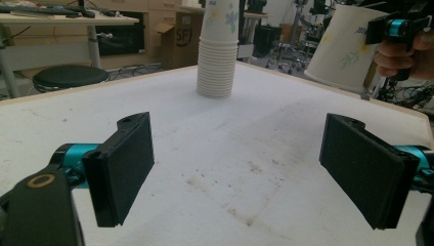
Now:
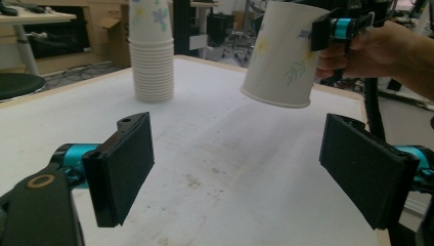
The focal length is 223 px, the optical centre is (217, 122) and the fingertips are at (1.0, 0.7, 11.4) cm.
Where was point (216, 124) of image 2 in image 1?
[272, 122]
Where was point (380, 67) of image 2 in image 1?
out of view
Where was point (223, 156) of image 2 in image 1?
[281, 150]
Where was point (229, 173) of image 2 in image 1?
[288, 166]
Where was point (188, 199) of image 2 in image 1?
[251, 181]
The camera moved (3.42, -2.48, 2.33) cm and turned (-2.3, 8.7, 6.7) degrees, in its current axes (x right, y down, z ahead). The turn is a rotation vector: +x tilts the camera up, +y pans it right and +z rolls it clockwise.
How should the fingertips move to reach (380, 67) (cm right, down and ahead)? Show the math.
Match in image 1: out of view, so can't triangulate
Estimated depth ≈ 26.8 cm
Right of the camera ≈ 19.8 cm
Down from the camera ≈ -6.8 cm
Offset = (right, down, depth) - fingertips = (19.8, -6.8, 26.8) - (1.0, 0.7, 11.4) = (18.8, -7.5, 15.4) cm
Between the fingers? no
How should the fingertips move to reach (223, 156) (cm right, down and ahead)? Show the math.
Match in image 1: (281, 150)
Lens distortion: small
Without the rotation = (281, 150) rotated by (2.3, -8.7, -6.7) degrees = (248, 135)
Shift in x = 248 - 223 = 25 px
Pixels from centre = 248 - 217 = 31 px
Depth = (focal length · move right - pixels from centre · move ahead) / shift = (223 · 3.42 - 31 · 2.33) / 25 = (762.66 - 72.23) / 25 = 690.43 / 25 = 27.6 cm
Right of the camera = (x - centre x) · depth / focal length = (223 - 217) · 27.6 / 223 = 0.7 cm
Down from the camera = (y - centre y) · depth / focal length = (156 - 122) · 27.6 / 223 = 4.2 cm
Offset = (right, down, depth) - fingertips = (0.7, 4.2, 27.6) - (1.0, 0.7, 11.4) = (-0.3, 3.5, 16.2) cm
Between the fingers? no
